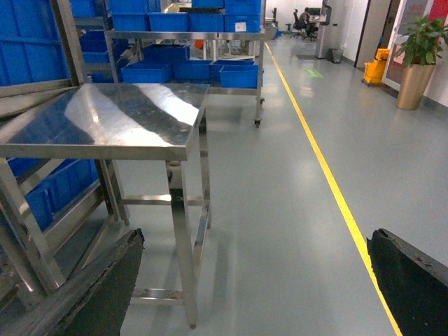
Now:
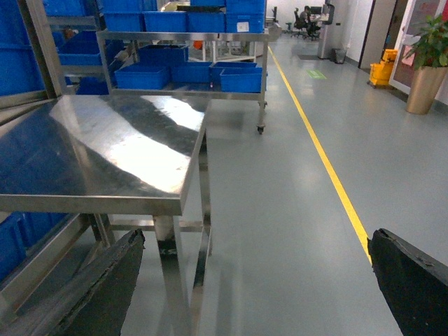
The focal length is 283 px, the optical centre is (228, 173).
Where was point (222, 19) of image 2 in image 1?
[222, 19]
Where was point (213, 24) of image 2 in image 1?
[212, 24]
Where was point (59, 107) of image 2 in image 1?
[81, 92]
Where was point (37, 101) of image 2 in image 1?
[63, 87]
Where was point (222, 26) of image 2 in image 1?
[222, 26]
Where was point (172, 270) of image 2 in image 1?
[178, 209]
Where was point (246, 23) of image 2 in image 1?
[244, 23]
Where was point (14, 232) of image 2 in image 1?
[45, 197]
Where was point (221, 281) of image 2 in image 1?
[219, 248]
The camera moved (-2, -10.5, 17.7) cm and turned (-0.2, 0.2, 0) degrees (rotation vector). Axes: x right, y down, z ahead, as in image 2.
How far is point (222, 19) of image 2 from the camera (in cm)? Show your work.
Same point in image 1: (222, 19)
Lens distortion: small
With the camera's turn undone = (222, 19) rotated by (0.2, -0.2, 0) degrees = (221, 18)
Parallax in x = 221 − 222 = -1 px, too small to triangulate
Estimated depth ≈ 243.0 cm
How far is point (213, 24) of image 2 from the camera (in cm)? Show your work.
Same point in image 1: (212, 24)
Lens distortion: small
With the camera's turn undone = (212, 24) rotated by (0.2, -0.2, 0) degrees = (211, 23)
Parallax in x = 211 − 213 = -2 px, too small to triangulate
Estimated depth ≈ 245.4 cm
